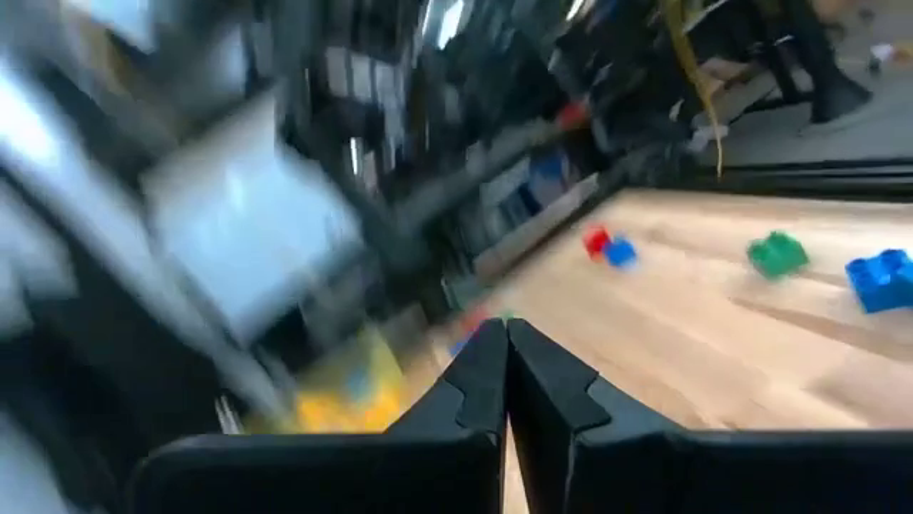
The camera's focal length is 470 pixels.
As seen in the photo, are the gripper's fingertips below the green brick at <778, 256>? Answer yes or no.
Yes.
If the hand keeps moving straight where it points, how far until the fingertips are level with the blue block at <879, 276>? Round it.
0.17 meters.
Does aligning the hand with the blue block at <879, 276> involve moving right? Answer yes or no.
Yes.
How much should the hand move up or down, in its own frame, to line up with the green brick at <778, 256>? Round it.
0.07 meters down.
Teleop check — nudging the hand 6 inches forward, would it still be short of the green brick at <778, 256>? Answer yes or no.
Yes.
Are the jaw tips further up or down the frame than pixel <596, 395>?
Up.
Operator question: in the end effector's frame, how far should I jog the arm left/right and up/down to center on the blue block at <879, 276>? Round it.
0.25 meters right, then 0.05 meters down.
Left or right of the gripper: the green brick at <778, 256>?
Right.
